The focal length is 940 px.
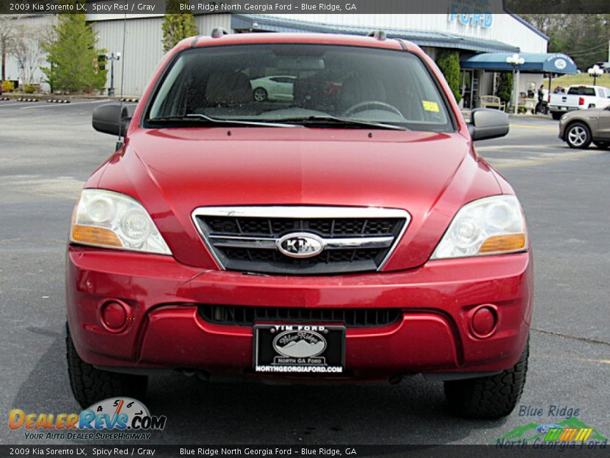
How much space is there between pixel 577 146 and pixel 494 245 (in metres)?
22.3

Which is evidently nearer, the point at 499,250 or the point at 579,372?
the point at 499,250

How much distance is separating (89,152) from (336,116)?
15995 mm

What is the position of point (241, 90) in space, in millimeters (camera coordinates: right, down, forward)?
(-322, -701, 4746)

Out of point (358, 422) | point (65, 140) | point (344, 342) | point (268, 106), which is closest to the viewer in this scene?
point (344, 342)

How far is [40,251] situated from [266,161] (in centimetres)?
470

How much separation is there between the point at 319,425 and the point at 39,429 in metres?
1.13

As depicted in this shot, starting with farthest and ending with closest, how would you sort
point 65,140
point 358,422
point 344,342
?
point 65,140 → point 358,422 → point 344,342

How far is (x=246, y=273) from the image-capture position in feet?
10.9

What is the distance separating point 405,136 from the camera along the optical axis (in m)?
4.26

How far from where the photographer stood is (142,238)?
345cm

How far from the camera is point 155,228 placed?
11.3 ft

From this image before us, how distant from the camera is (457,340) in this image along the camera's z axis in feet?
11.1

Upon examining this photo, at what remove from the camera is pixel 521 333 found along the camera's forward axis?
3.55 meters

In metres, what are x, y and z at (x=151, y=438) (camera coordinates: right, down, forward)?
(-0.60, 0.82, 3.69)

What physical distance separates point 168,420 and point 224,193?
3.49 ft

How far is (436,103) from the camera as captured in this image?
477 cm

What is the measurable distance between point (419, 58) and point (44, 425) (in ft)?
9.08

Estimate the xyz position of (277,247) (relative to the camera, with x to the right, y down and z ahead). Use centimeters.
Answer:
(-10, 6, 333)

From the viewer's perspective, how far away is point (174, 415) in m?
3.95

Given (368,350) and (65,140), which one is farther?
(65,140)

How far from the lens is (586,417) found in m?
4.03
